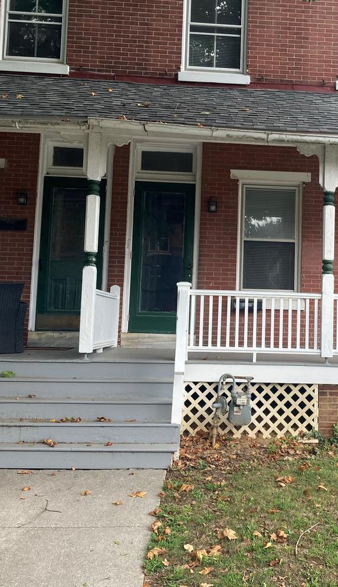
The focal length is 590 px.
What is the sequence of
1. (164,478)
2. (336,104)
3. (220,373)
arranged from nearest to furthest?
(164,478) < (220,373) < (336,104)

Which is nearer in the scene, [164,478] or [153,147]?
[164,478]

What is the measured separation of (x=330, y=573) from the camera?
3819 mm

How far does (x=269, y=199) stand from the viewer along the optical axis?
905cm

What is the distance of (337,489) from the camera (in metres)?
5.46

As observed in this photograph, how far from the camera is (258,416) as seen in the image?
7364mm

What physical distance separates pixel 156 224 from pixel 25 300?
7.35ft

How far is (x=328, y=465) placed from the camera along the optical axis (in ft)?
20.6

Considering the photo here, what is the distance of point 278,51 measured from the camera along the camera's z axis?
918 centimetres

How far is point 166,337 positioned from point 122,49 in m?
4.54

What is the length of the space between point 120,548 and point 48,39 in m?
7.87

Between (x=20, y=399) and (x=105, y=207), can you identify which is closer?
(x=20, y=399)

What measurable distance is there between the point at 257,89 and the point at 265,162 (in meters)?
1.23

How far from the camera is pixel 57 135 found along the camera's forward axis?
325 inches

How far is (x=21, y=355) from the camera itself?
25.2 feet

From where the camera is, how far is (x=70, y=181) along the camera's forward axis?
29.6 ft

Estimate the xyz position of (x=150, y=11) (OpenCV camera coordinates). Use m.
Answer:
(-0.29, -4.44, 9.18)

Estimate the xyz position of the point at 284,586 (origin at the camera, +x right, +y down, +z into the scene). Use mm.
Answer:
(708, 1784, 3674)

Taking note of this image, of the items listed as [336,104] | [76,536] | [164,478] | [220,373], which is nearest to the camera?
[76,536]

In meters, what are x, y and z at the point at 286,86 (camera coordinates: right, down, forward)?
(1.86, -3.28, 9.16)

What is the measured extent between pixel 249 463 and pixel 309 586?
262 cm

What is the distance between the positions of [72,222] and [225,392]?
362 centimetres

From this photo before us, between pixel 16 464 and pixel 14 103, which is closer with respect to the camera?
pixel 16 464
